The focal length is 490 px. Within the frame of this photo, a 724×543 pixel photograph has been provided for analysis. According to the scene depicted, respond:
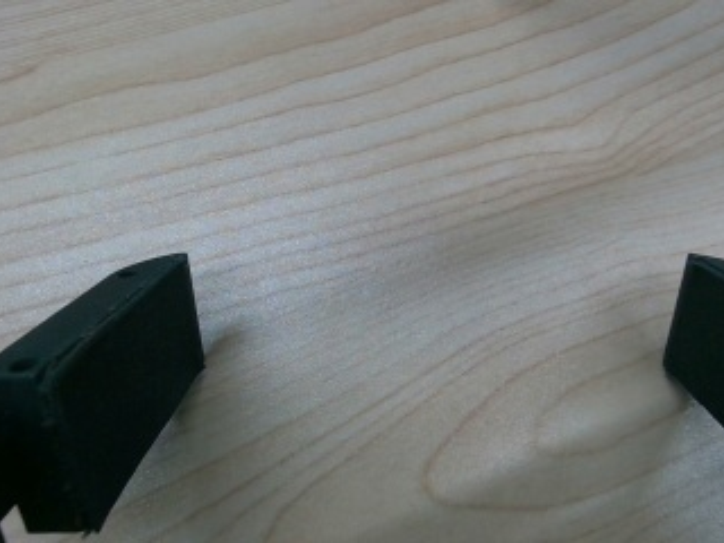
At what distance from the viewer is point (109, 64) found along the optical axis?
132mm

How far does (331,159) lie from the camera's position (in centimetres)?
11.7

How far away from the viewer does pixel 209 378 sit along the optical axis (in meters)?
0.097

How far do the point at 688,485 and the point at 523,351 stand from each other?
0.121ft

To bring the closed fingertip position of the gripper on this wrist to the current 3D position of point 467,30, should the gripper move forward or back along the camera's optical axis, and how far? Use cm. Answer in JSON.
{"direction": "forward", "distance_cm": 2.2}

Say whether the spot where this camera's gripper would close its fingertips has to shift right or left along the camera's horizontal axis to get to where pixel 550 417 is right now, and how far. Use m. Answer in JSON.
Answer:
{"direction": "right", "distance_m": 0.019}

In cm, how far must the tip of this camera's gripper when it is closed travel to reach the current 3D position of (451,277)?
0.8

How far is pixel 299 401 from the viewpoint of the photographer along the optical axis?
0.095m

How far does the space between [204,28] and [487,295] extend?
105 mm

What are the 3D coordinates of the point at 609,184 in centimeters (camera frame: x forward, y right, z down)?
(11.0, 5.8, -2.0)

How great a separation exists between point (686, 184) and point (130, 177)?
13.0 centimetres

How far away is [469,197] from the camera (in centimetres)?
11.1

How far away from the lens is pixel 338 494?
8.8 centimetres

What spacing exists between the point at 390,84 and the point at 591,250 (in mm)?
64

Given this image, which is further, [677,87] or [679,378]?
[677,87]

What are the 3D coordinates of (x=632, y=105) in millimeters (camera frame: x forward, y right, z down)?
(119, 68, -42)

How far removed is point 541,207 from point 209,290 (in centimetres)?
7.5

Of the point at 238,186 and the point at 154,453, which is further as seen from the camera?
the point at 238,186

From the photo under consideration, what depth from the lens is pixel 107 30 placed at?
13.8 centimetres

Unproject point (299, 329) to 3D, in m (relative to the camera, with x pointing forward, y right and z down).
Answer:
(0.100, -0.012, 0.012)

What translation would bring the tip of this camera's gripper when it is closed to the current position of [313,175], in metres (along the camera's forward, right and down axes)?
(0.005, -0.028, -0.024)

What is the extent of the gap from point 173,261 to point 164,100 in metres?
0.066

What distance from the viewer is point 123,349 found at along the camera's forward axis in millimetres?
66

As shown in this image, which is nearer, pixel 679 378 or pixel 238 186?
pixel 679 378

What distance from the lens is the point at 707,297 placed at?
7.2 cm
